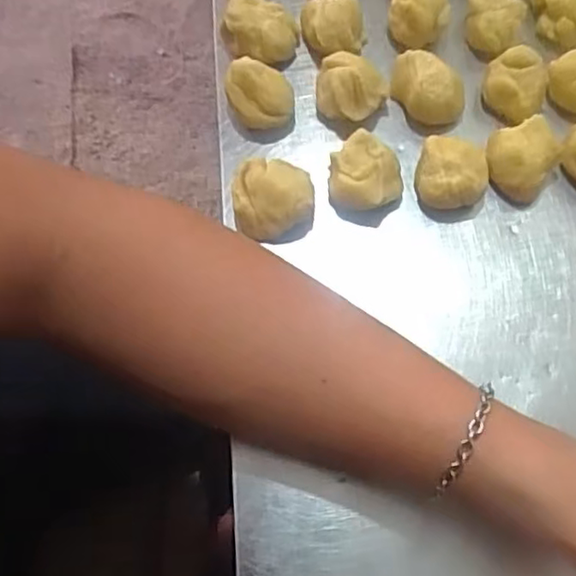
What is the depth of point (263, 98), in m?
0.357
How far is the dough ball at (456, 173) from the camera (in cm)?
36.8
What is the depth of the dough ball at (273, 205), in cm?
35.5
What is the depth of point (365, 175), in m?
0.349
